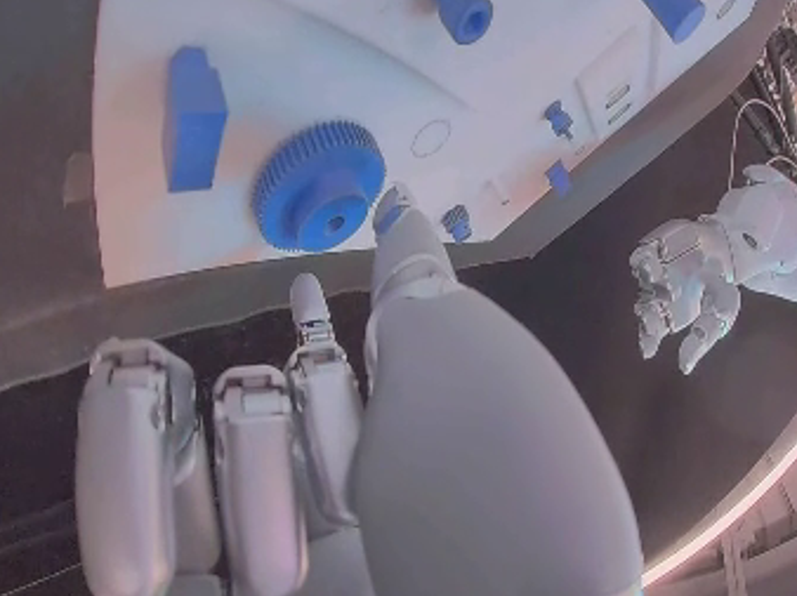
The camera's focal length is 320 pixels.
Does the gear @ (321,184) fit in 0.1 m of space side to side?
yes
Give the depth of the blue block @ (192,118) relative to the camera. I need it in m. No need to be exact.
0.05
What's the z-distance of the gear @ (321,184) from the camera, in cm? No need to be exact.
11
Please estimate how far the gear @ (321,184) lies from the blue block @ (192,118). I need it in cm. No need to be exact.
6
